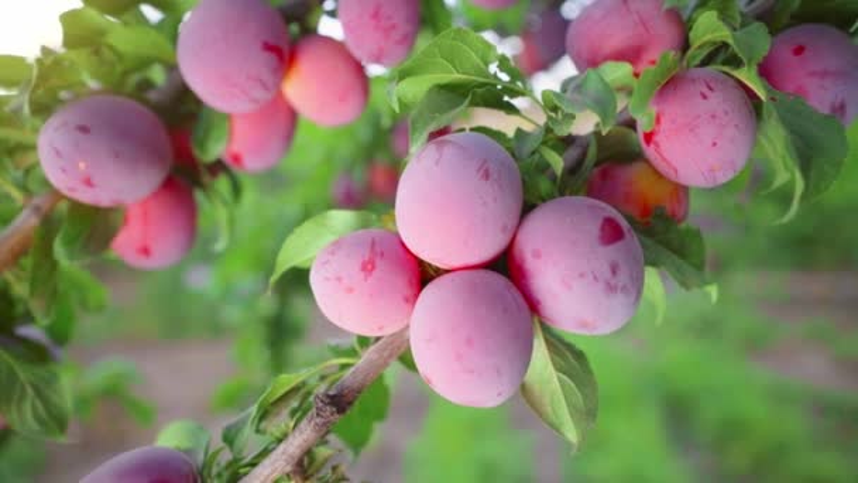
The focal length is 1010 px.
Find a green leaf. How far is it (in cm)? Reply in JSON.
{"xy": [453, 68], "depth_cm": 35.7}
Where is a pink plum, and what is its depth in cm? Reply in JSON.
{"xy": [472, 338], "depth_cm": 33.1}
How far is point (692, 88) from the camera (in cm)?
35.6
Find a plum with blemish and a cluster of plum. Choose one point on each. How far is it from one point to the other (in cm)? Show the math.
Plum with blemish: pixel (577, 266), depth: about 33.5 cm
Cluster of plum: pixel (474, 297), depth: about 33.1 cm
Gap across the image: about 3.6 cm
Depth gap = 33.5 - 33.1 = 0.4 cm
Distance = sqrt(gap across the image^2 + depth gap^2) = sqrt(3.6^2 + 0.4^2) = 3.6 cm
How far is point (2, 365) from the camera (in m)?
0.465
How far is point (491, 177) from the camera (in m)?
0.333
